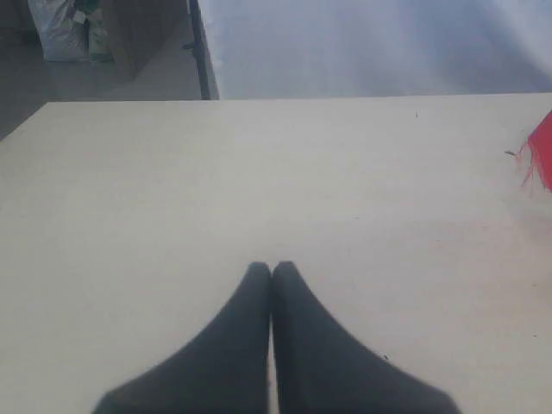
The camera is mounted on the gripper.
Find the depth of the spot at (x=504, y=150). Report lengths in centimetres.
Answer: 51.5 cm.
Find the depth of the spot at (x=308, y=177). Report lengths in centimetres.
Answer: 48.0 cm.
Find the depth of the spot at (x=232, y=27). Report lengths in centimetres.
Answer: 78.4 cm.
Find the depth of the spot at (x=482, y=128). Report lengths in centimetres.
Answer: 56.3 cm.
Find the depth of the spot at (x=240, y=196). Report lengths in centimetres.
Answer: 45.5 cm.
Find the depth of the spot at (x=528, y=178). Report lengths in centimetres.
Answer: 46.0 cm.
